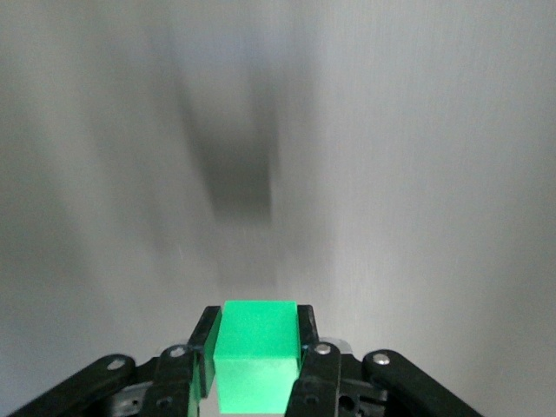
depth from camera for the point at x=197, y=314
about 9.9 in
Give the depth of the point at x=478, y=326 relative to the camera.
about 9.6 in
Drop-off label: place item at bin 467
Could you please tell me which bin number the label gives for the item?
Bin 467.
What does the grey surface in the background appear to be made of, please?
Brushed metal, it seems.
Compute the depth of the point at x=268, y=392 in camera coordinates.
about 5.3 in
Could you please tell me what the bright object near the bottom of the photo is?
It is a green cube-shaped block.
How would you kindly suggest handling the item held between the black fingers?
Grip it gently by opposite sides.
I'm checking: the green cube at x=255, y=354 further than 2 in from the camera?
yes
